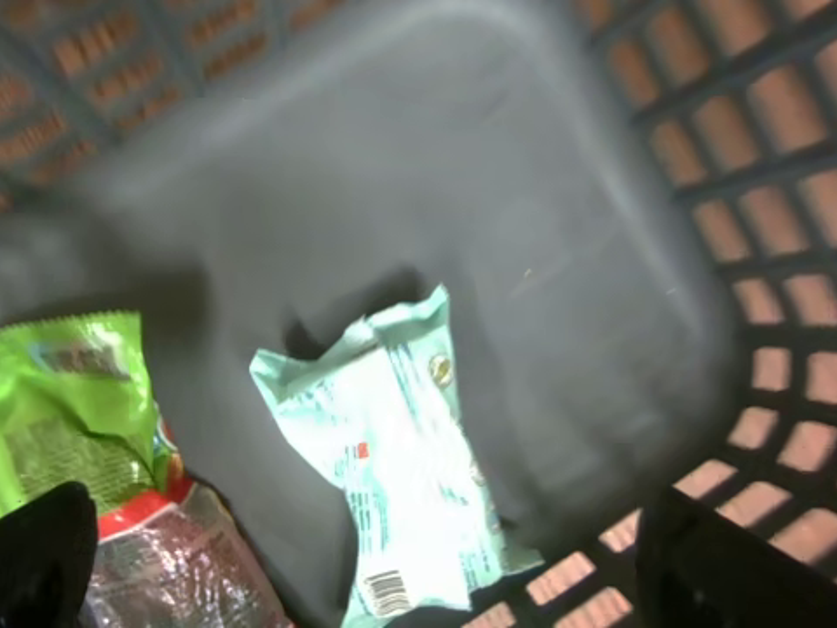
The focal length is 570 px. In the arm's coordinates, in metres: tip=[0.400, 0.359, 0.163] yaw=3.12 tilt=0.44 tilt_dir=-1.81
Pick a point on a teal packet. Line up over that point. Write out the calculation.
Teal packet: at (391, 461)
Spot straight below the gripper: (325, 403)
Error right in the image ≈ 0.022 m
Error up in the image ≈ -0.020 m
Image right, in the arm's axes = (cos(yaw), sin(yaw)) = (cos(3.12), sin(3.12)) = (-1.000, 0.022)
Image up, in the arm's axes = (-sin(yaw), cos(yaw)) = (-0.022, -1.000)
Move = error right · image right + error up · image up = 0.022 · (-1.000, 0.022) + (-0.020) · (-0.022, -1.000) = (-0.022, 0.020) m
Target = tip + move = (0.400, 0.359) + (-0.022, 0.020) = (0.378, 0.379) m
Distance to move = √((-0.022)² + 0.020²) = 0.030 m
Already lined up (within 0.02 m)? 0.030 ≥ 0.02, so no
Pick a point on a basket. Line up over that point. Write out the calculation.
Basket: at (565, 194)
Spot straight below the gripper: (325, 403)
Error right in the image ≈ 0.102 m
Error up in the image ≈ 0.082 m
Image right, in the arm's axes = (cos(yaw), sin(yaw)) = (cos(3.12), sin(3.12)) = (-1.000, 0.022)
Image up, in the arm's axes = (-sin(yaw), cos(yaw)) = (-0.022, -1.000)
Move = error right · image right + error up · image up = 0.102 · (-1.000, 0.022) + 0.082 · (-0.022, -1.000) = (-0.104, -0.080) m
Target = tip + move = (0.400, 0.359) + (-0.104, -0.080) = (0.296, 0.279) m
Distance to move = √((-0.104)² + (-0.080)²) = 0.131 m
Already lined up (within 0.02 m)? 0.131 ≥ 0.02, so no
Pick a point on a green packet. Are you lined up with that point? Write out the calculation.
Green packet: at (27, 419)
Spot straight below the gripper: (325, 403)
Error right in the image ≈ -0.107 m
Error up in the image ≈ -0.008 m
Image right, in the arm's axes = (cos(yaw), sin(yaw)) = (cos(3.12), sin(3.12)) = (-1.000, 0.022)
Image up, in the arm's axes = (-sin(yaw), cos(yaw)) = (-0.022, -1.000)
Move = error right · image right + error up · image up = -0.107 · (-1.000, 0.022) + (-0.008) · (-0.022, -1.000) = (0.107, 0.006) m
Target = tip + move = (0.400, 0.359) + (0.107, 0.006) = (0.507, 0.365) m
Distance to move = √(0.107² + 0.006²) = 0.107 m
Lined up (within 0.02 m)? 0.107 ≥ 0.02, so no
